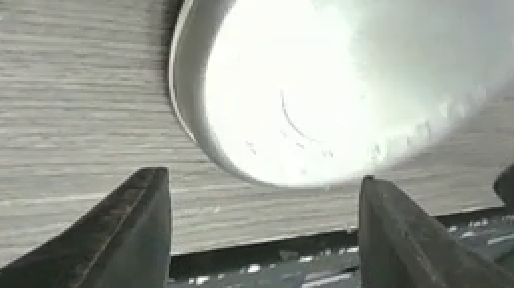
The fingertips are 0.068 m off the table.
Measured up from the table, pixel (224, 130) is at 0.016 m.
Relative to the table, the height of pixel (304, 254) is 0.000 m.
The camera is 0.149 m above the table.
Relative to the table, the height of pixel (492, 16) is 0.032 m.
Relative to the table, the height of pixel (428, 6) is 0.029 m.
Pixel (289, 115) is 0.020 m above the table.
